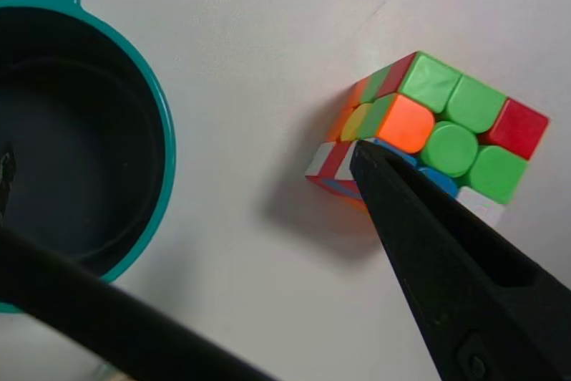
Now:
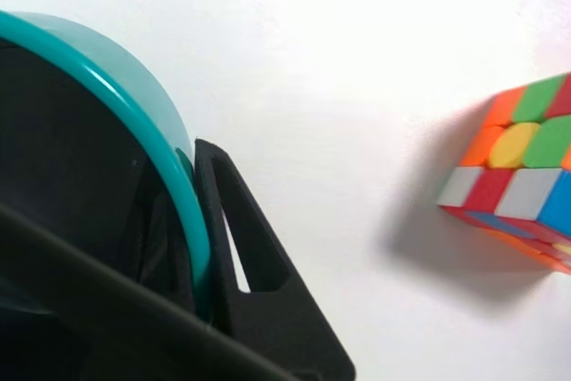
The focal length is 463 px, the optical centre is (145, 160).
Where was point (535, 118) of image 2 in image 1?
[370, 99]
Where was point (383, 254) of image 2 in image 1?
[260, 216]
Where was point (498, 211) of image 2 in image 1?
[336, 176]
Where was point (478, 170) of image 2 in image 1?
[333, 144]
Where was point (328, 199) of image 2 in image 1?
[215, 168]
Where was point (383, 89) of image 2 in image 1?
[264, 74]
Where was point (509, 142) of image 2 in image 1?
[354, 119]
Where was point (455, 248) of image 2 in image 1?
[320, 213]
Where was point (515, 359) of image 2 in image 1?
[364, 308]
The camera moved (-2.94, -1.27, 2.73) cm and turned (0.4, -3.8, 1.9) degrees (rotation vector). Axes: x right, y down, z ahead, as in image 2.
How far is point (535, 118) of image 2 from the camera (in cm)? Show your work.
Match in image 1: (370, 99)
Lens distortion: small
Corrected for the turn = (370, 99) rotated by (-0.4, 3.8, -1.9) degrees = (407, 92)
Shift in x = 407 - 535 = -128 px
Pixels from centre = 407 - 145 = 262 px
Depth = (focal length * move right - pixels from centre * move ahead) / shift = (463 * (-2.94) - 262 * 2.73) / (-128) = (-1361.22 - 715.26) / (-128) = -2076.48 / (-128) = 16.2 cm
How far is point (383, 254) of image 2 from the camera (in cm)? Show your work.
Match in image 1: (260, 216)
Lens distortion: small
Corrected for the turn = (260, 216) rotated by (-0.4, 3.8, -1.9) degrees = (295, 216)
Shift in x = 295 - 383 = -88 px
Pixels from centre = 295 - 145 = 150 px
Depth = (focal length * move right - pixels from centre * move ahead) / shift = (463 * (-2.94) - 150 * 2.73) / (-88) = (-1361.22 - 409.5) / (-88) = -1770.72 / (-88) = 20.1 cm
